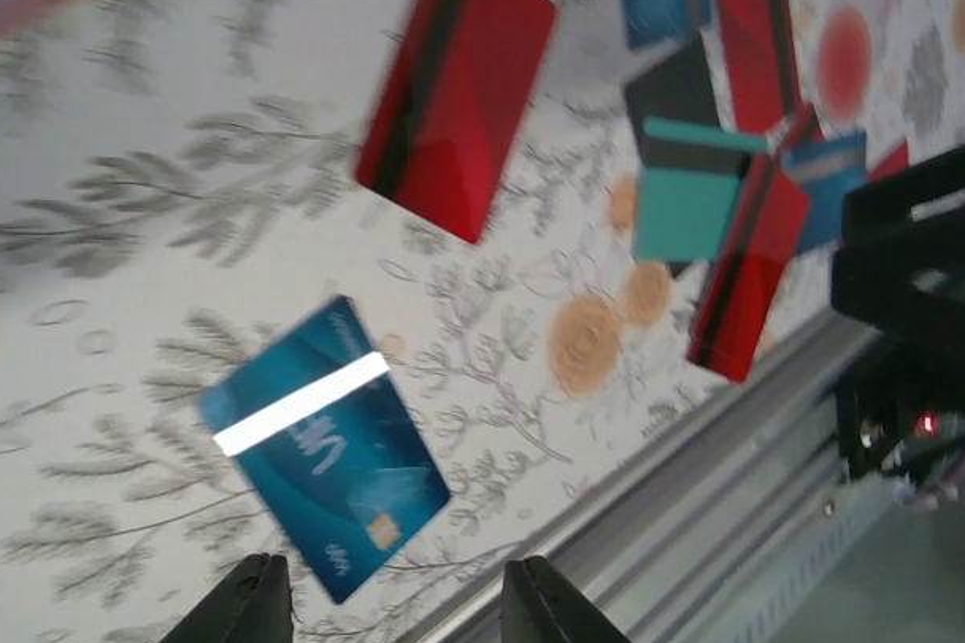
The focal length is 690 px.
- If you start at the blue VIP credit card near (x=307, y=418) and move toward the red card near (x=480, y=29) in the picture, do you go down or up?
- Up
- Which horizontal direction does the red card near (x=480, y=29) take toward the blue VIP credit card near (x=307, y=418) in this image, right or left?
- Left
- Is the blue VIP credit card near (x=307, y=418) narrow enough to fit between gripper fingers opened all the way to 3.1 centimeters?
- No
